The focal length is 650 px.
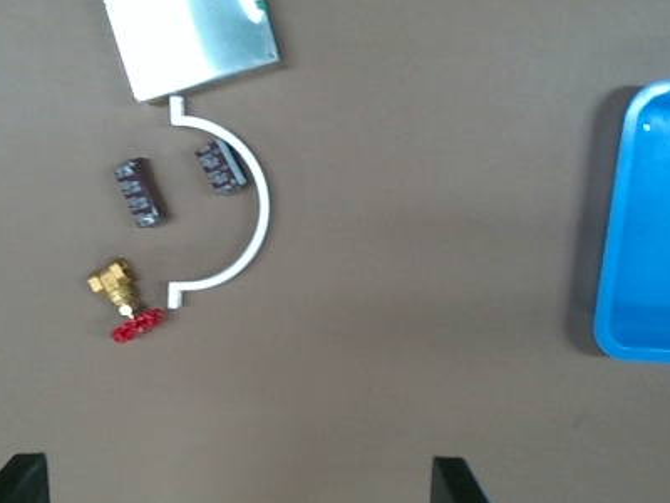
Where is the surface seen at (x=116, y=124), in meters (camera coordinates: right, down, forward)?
(-0.205, -0.119, 0.594)

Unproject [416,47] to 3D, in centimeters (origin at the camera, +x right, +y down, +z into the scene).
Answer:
(7.4, -18.9, 60.7)

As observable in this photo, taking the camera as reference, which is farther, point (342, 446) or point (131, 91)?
point (342, 446)

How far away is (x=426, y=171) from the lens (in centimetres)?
62.9

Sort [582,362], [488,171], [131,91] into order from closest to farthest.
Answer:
[131,91] < [488,171] < [582,362]

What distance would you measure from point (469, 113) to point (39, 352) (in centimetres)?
48.1

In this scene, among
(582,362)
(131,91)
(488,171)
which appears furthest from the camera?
(582,362)

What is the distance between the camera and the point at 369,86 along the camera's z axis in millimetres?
609

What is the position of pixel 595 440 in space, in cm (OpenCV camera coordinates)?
(26.9, 19.6, 69.8)

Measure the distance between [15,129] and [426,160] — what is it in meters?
0.389

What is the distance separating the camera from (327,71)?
60.3 cm

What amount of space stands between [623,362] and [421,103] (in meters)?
0.337

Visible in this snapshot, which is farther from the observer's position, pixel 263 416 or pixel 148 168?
pixel 263 416

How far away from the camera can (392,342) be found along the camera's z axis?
658 mm

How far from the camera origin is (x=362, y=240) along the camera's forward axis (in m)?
0.635

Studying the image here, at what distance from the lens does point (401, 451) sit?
2.232 feet

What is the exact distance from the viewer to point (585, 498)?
709 mm

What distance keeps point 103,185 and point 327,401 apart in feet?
1.013

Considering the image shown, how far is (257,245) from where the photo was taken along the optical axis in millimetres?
605

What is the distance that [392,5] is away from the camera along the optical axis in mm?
598

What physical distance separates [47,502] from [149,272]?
48.7 cm

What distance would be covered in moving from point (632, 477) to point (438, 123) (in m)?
0.427

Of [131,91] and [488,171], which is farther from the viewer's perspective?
[488,171]
